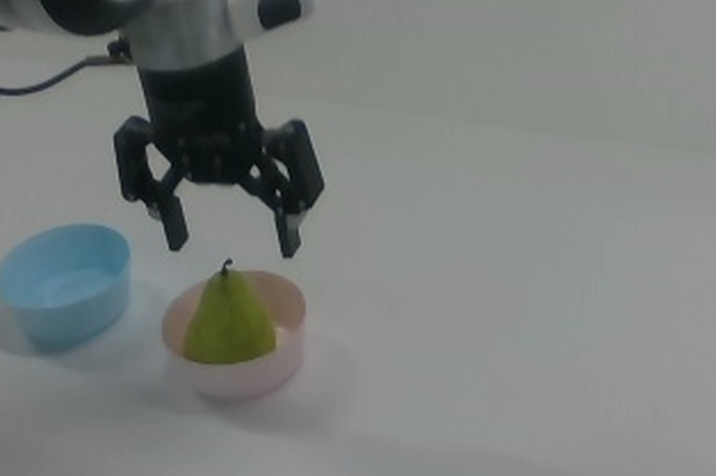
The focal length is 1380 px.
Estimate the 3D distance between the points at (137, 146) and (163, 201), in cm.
4.5
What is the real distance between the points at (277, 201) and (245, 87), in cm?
8.6
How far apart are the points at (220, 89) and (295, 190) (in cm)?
9.2
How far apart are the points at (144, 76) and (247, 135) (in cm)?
8.2
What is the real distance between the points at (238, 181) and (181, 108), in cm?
7.4
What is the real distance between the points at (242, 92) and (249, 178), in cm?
6.3
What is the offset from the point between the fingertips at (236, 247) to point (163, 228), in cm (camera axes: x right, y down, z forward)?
-5.5, -1.3, 0.5
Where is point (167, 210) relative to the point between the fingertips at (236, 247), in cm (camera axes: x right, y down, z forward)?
-5.0, -2.7, -0.9
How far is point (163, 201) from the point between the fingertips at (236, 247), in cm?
6.4
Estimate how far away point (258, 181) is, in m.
0.972
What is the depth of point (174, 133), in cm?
94.2
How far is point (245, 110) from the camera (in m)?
0.951
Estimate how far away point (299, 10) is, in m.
0.938
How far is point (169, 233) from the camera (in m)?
1.029
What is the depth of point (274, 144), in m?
0.951
